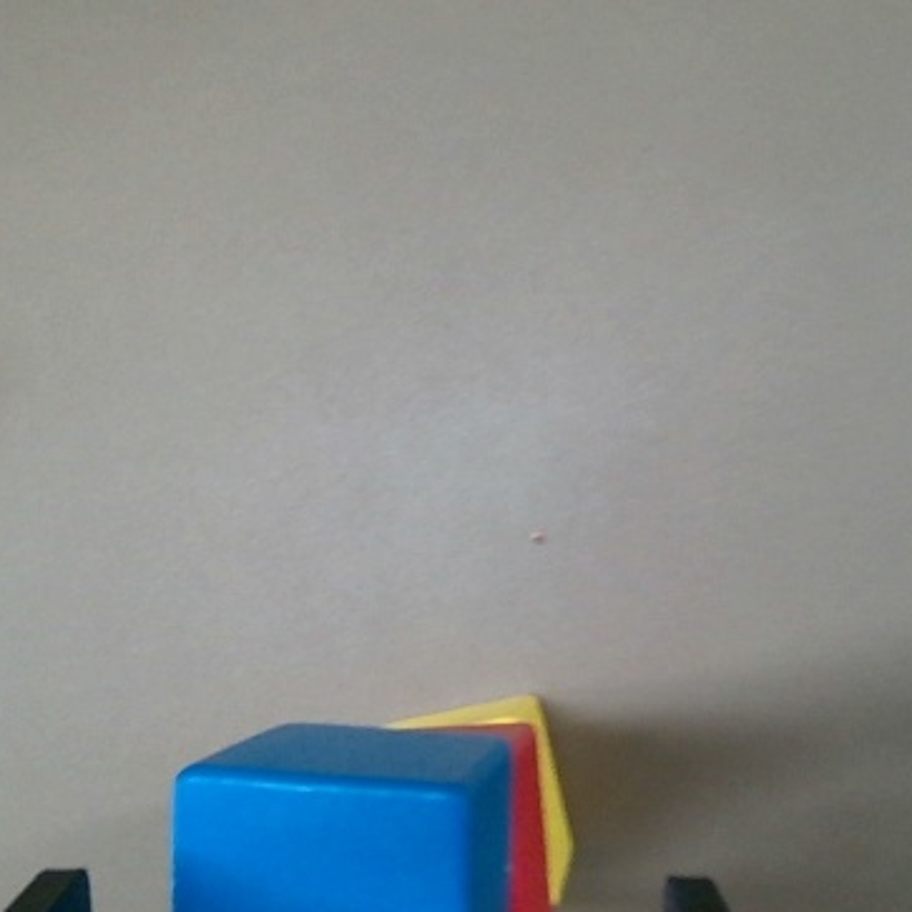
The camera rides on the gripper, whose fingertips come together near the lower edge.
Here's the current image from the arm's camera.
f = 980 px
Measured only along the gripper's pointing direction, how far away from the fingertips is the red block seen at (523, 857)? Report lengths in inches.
1.3in
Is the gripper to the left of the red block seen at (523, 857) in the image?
yes
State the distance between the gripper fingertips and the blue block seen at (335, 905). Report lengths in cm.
1.6cm
